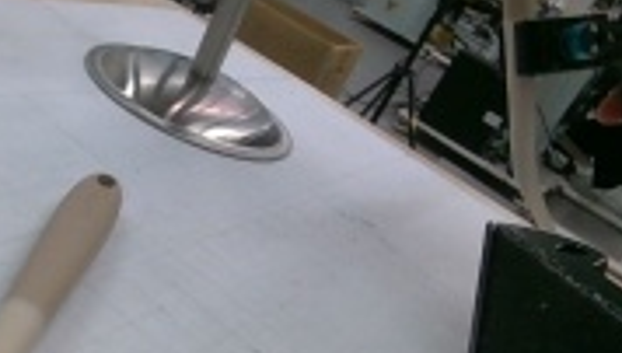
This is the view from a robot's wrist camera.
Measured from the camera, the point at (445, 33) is 394.2cm away.
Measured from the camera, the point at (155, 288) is 29.7cm away.
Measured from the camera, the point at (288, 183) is 47.0cm away.
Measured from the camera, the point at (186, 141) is 44.7cm away.
